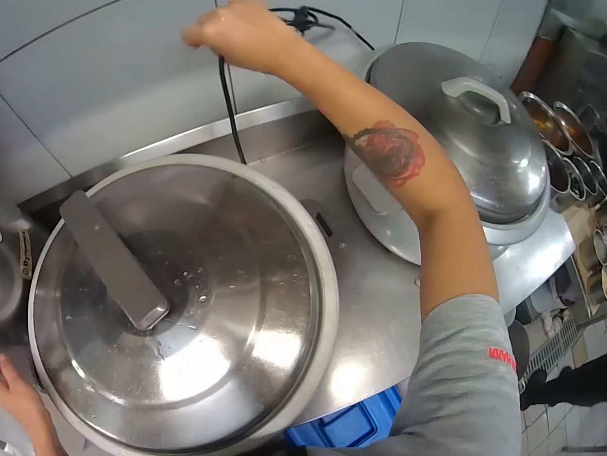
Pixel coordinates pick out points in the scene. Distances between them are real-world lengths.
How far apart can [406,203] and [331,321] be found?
161mm

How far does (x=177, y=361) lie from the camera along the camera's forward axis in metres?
0.29

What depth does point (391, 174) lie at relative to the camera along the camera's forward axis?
0.29m

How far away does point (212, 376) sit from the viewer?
29.4 cm

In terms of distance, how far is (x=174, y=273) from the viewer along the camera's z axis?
1.055 feet

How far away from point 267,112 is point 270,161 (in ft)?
0.51

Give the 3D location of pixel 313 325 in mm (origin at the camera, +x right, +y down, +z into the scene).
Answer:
(15, 108, 349)

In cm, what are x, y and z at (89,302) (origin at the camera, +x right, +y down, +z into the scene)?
(-24.6, 9.0, 30.3)

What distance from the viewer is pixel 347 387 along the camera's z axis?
0.82 meters

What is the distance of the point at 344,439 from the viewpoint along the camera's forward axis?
0.73 meters

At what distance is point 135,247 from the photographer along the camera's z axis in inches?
13.10

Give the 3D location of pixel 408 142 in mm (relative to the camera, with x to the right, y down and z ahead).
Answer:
(100, -76, 273)

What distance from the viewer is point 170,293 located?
0.31 metres

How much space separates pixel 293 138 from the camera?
34.19 inches

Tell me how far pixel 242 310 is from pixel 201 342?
55 mm
